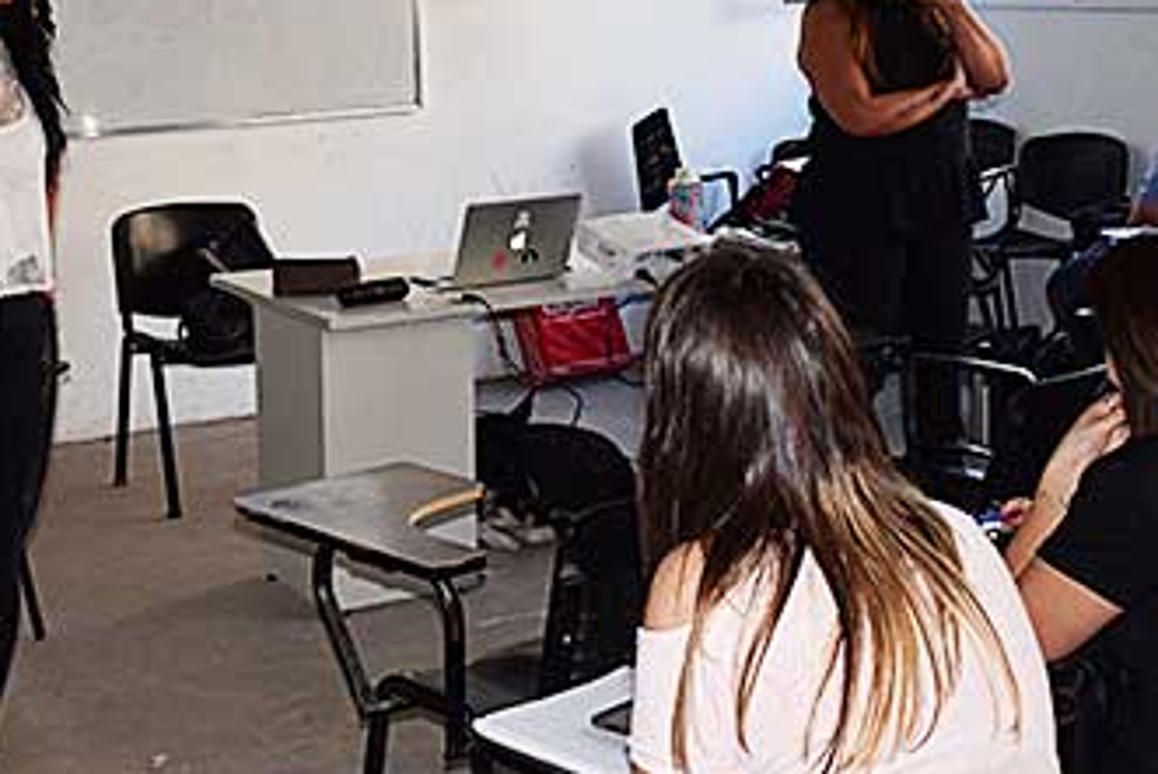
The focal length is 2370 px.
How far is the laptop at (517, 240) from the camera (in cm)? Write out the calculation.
Edges: (456, 246), (577, 235)
True size ~ 27.9 cm
Size in pixels = sqrt((577 - 456)**2 + (246 - 235)**2) = 121 px
Depth = focal length * true size / size in pixels = 2370 * 27.9 / 121 = 546.5 cm
